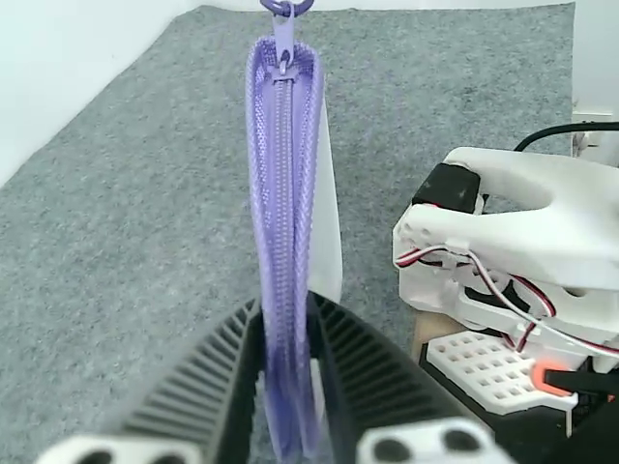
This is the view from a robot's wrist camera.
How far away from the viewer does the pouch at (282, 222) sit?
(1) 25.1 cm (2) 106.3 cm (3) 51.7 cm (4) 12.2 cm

(4) 12.2 cm

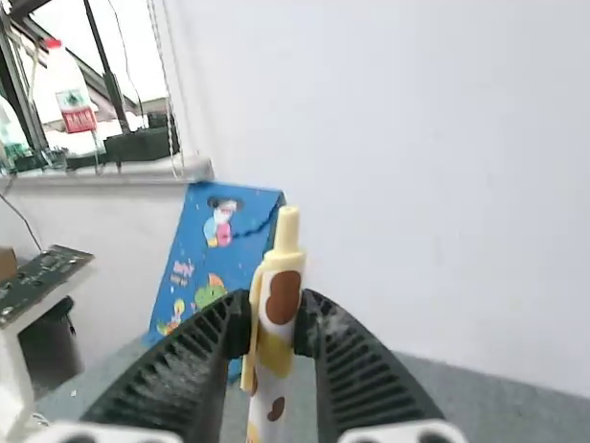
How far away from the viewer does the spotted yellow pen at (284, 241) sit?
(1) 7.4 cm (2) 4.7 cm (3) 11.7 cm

(3) 11.7 cm

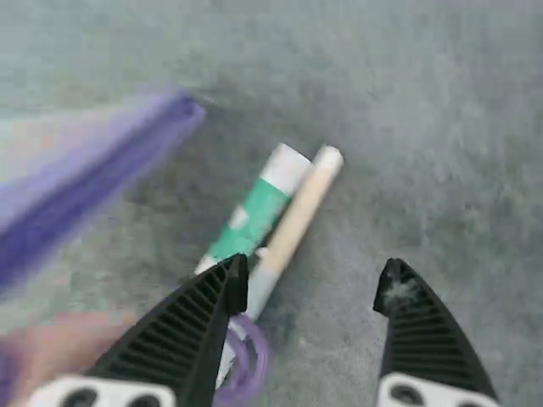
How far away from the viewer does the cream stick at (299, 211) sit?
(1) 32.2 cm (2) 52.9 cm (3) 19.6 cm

(3) 19.6 cm

